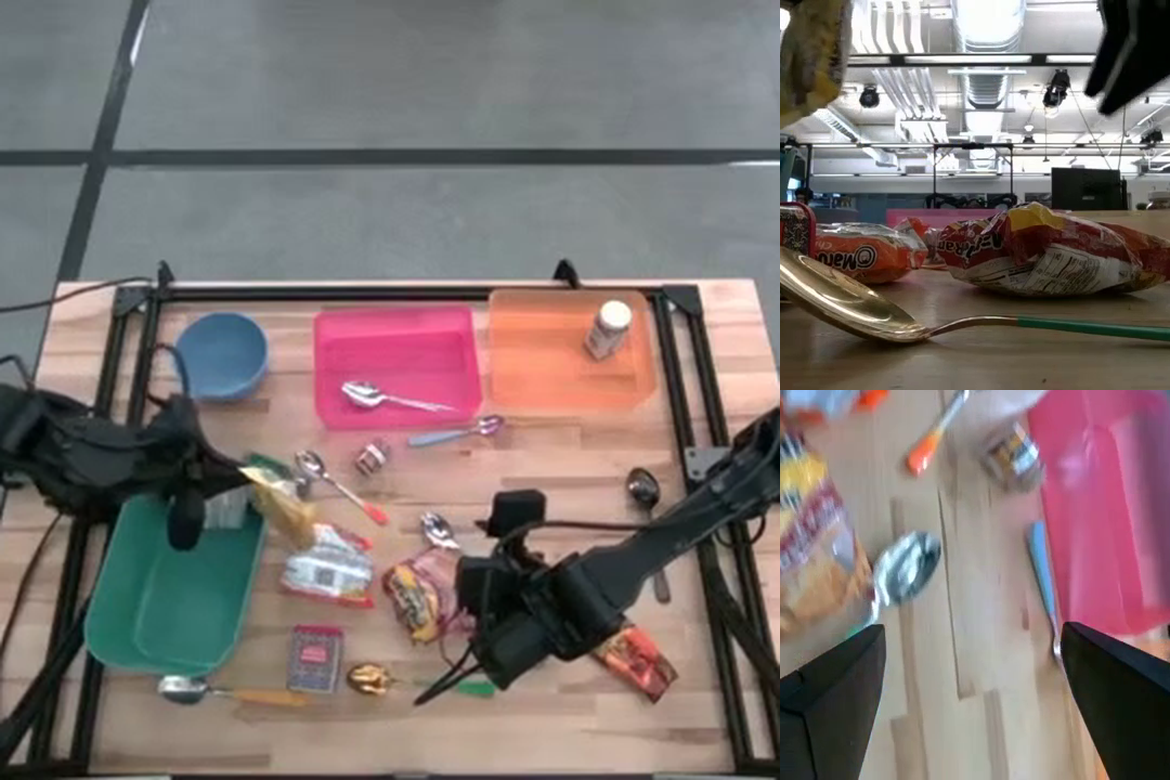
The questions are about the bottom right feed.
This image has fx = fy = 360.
<question>For the metal spoon at (905, 568), what's the left/right correction for the gripper?</question>
<answer>Close to 40mm to the left.</answer>
<question>Current distance from fingertips to the smooth translucent pink tray at (1123, 519)?</question>
<answer>I estimate 410mm.</answer>
<question>distance camera the metal spoon at (905, 568)</question>
<answer>It's roughly 240mm from the lens.</answer>
